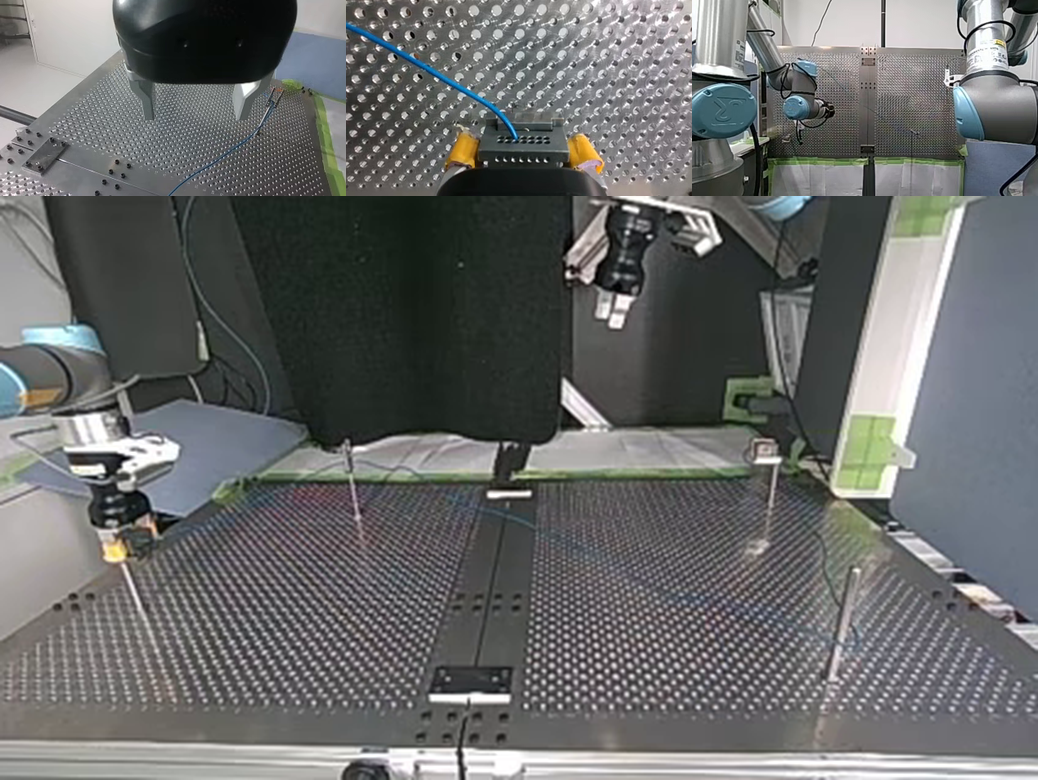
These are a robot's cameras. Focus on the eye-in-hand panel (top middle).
Query: camera to the grey connector @ (525, 145) distance pls
[cm] Tell me briefly.
Result: Looks like 11.3cm.
Query: the camera and the spot at (361, 8) more than 48cm apart?
Result: No.
Query: Now find how far the grey connector @ (525, 145) is from the spot at (652, 68). [cm] Tell me briefly.
Result: I'd say 19.0cm.
Query: In this picture, how far from the camera is the spot at (448, 64) in cm? Tell me briefly.
Result: Approximately 24.1cm.
Query: Please tell me the depth of the spot at (652, 68) as seen from the camera. [cm] Tell me briefly.
Result: Maybe 24.5cm.
